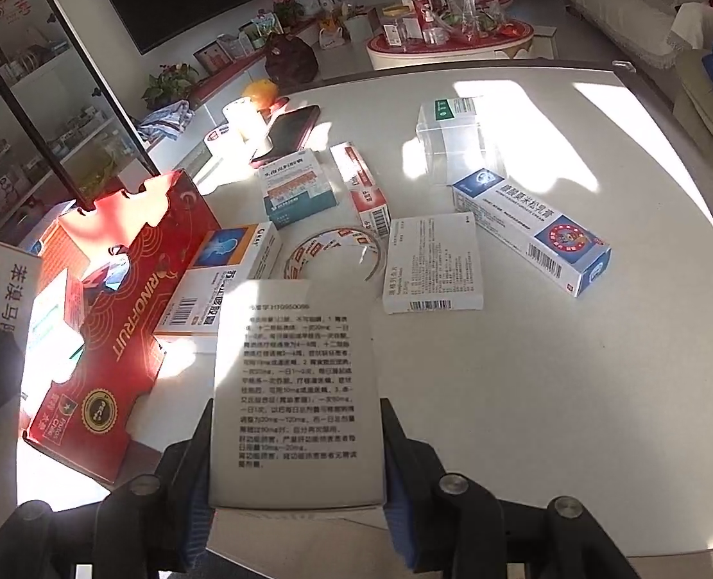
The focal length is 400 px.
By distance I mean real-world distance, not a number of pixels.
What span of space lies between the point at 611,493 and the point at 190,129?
2375 mm

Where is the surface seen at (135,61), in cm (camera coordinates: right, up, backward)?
(-123.4, 136.8, -176.0)

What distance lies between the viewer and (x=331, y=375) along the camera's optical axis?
3.90 inches

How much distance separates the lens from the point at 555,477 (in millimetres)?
179

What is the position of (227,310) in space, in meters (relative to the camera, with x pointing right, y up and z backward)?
(-0.036, -0.006, -0.106)

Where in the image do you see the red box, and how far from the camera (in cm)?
[126, 336], 26.8 cm

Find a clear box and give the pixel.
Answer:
(454, 137)

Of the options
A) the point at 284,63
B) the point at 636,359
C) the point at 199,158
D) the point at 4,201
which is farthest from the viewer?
the point at 284,63

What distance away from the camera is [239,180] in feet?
1.62

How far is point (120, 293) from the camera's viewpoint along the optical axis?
0.871ft

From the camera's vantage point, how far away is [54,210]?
1.16 meters

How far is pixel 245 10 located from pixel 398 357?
348.4 centimetres

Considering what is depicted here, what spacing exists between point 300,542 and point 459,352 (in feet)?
0.50

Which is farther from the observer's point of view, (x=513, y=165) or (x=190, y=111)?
(x=190, y=111)

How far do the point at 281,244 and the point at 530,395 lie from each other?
0.849 feet

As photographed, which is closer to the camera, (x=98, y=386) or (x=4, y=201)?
(x=98, y=386)

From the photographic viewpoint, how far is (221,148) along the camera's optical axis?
1.784 ft

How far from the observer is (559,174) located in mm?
341

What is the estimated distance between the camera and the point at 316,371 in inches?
3.89
